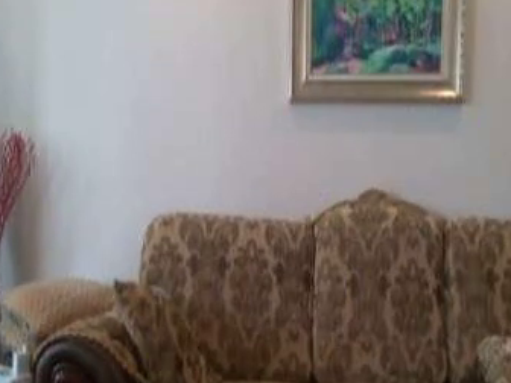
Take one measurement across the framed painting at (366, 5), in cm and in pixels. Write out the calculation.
True size ~ 76.6 cm
Edges: (294, 4), (464, 7)
Size in the image = sqrt((464 - 294)**2 + (7 - 4)**2) = 170 px
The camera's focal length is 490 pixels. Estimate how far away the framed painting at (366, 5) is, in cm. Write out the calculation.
Depth = focal length * true size / size in the image = 490 * 76.6 / 170 = 220.8 cm
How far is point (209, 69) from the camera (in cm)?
232.9
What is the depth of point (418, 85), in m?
2.256
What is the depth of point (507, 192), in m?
2.235
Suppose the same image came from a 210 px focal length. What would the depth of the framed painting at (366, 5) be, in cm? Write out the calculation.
Depth = focal length * true size / size in the image = 210 * 76.6 / 170 = 94.6 cm
